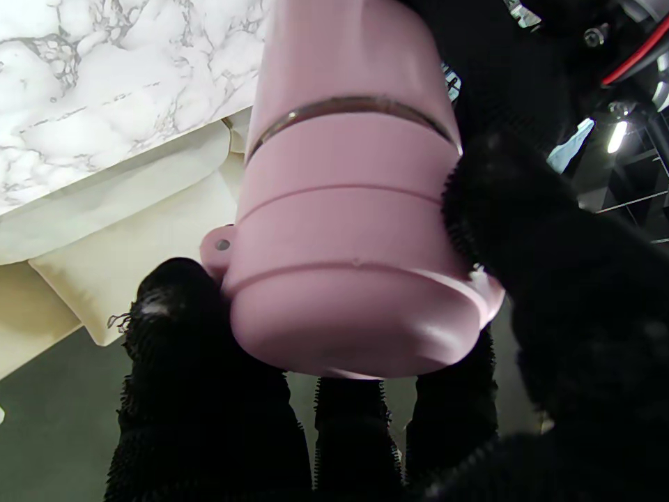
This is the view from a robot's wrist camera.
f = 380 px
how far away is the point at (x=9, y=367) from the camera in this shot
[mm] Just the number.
464
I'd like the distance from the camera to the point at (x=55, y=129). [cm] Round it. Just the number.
32
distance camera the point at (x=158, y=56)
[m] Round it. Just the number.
0.32
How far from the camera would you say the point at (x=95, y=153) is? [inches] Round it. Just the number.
16
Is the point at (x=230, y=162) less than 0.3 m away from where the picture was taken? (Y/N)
N.
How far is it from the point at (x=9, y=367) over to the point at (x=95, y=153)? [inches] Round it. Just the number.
11
